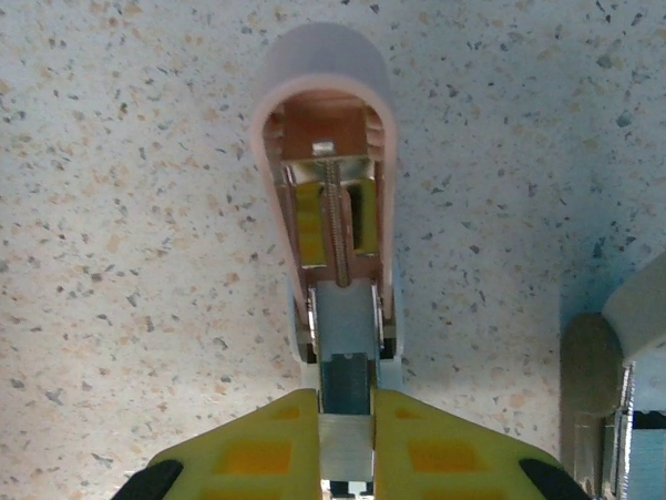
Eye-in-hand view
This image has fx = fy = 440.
Say whether the opened stapler at (327, 195) is located less than 0.2 m from the camera that shot this.
yep
Need depth of pixel (347, 253) from the camera.
Depth: 0.093 m.
What's the depth to pixel (73, 278)?
Around 0.129 m.
How far back from the lens is pixel (359, 163)?
Looks like 0.076 m.
I need the depth offset of pixel (36, 202) relative to pixel (293, 429), please.
The gap is 0.056 m.
